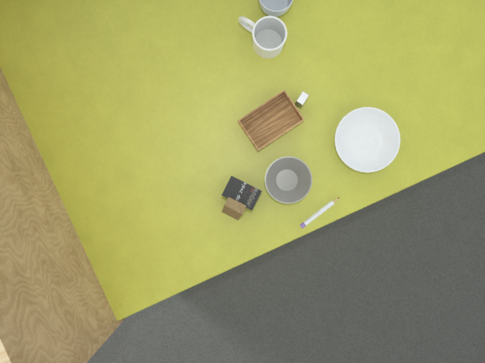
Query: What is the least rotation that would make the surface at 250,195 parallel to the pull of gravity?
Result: about 90°
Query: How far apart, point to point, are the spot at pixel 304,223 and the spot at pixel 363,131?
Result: about 24 centimetres
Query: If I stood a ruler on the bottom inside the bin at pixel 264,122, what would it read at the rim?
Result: about 3 centimetres
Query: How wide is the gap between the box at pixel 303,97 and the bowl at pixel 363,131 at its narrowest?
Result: about 9 centimetres
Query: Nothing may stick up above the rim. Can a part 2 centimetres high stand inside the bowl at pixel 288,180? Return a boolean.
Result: true
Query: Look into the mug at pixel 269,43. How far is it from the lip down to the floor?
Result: about 8 centimetres
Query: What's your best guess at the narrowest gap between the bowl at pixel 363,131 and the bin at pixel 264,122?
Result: about 7 centimetres
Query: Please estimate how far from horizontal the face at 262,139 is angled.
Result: about 0°
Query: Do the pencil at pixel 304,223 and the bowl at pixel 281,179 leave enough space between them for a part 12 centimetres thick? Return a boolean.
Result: false
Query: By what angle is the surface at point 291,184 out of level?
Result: about 1°
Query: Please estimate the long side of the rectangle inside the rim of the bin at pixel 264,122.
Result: about 12 centimetres
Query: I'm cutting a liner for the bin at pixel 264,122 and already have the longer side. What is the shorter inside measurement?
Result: about 7 centimetres
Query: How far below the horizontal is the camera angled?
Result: about 90°
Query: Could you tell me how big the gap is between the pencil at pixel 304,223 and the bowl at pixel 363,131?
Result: about 7 centimetres
